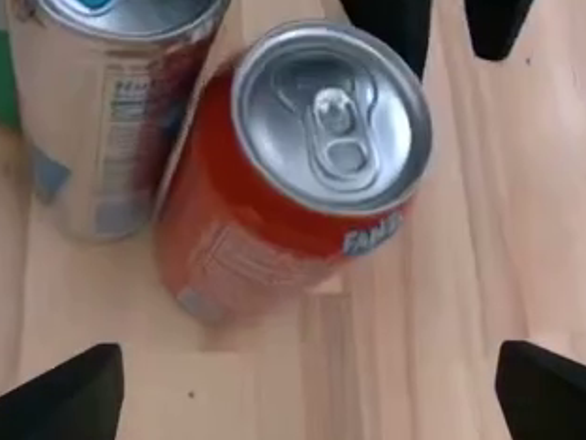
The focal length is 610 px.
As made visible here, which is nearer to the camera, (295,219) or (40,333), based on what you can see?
(295,219)

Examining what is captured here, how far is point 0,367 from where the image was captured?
0.219m

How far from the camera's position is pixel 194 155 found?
0.164m

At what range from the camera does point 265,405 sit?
246mm

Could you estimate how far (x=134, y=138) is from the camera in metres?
0.171

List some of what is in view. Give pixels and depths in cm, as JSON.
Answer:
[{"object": "red-orange can", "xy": [293, 162], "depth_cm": 14.9}, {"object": "silver-blue can", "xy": [106, 47], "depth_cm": 13.5}]

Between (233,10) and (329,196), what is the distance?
18.9 centimetres

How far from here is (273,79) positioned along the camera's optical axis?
0.503 ft

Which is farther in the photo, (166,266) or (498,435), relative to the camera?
(498,435)

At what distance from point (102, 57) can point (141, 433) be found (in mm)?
149

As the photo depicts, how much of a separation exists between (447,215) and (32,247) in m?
0.194

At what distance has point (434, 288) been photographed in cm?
29.0

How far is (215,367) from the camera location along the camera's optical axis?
24.5 cm

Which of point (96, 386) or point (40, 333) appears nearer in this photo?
point (96, 386)

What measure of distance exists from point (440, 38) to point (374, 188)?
0.220m

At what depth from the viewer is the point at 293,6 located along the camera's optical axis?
1.049 ft

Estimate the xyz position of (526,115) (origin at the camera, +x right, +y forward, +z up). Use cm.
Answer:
(12.8, 34.5, 5.7)

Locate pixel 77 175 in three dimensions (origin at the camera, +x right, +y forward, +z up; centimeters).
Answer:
(-6.8, 19.1, 1.4)
